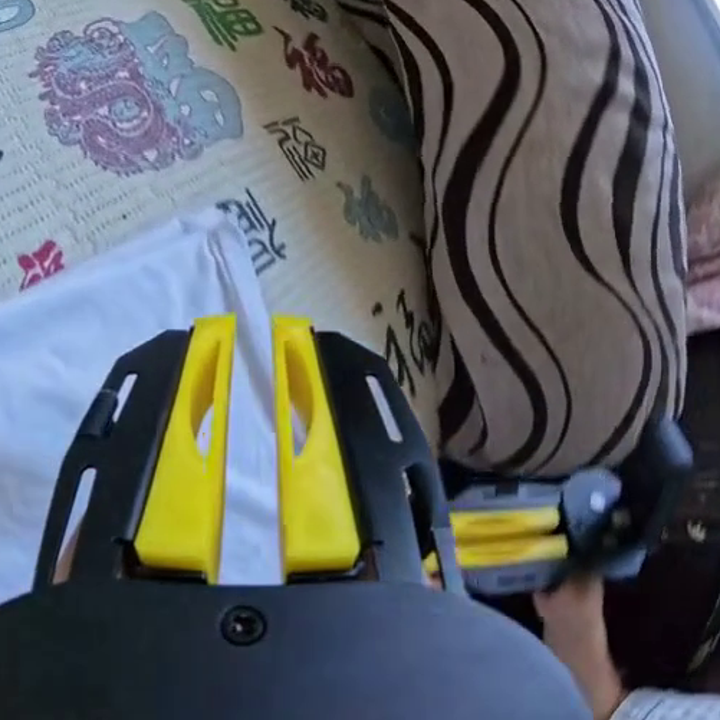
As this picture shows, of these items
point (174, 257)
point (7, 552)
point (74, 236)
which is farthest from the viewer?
point (174, 257)

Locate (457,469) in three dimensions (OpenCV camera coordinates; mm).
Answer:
(136, 148, 546)

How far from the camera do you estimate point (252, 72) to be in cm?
36.7

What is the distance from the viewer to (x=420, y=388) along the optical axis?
0.48m

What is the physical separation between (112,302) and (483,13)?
435 mm

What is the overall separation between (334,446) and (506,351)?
0.39 meters

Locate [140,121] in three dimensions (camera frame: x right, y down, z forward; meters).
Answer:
(-0.178, -0.202, 0.266)

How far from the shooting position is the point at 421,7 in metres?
0.33

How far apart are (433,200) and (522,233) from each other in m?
0.12

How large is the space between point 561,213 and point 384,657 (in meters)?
0.42

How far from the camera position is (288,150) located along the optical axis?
0.39 m

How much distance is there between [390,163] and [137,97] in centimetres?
35.0

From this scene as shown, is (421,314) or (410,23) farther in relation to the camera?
(421,314)

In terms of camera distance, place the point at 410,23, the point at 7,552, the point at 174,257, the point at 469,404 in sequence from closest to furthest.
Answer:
the point at 7,552 < the point at 174,257 < the point at 410,23 < the point at 469,404

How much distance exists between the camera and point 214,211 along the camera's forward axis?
0.31m

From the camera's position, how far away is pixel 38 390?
20.2 cm

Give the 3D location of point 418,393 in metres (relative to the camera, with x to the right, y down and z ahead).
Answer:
(0.069, 0.038, 0.474)

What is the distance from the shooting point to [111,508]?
6.2 centimetres

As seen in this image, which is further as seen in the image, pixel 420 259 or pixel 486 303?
pixel 420 259

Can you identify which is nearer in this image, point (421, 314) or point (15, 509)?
point (15, 509)

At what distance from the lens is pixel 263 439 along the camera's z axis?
31.0 cm

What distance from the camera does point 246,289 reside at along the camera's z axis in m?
0.32

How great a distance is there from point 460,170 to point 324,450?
0.38 meters
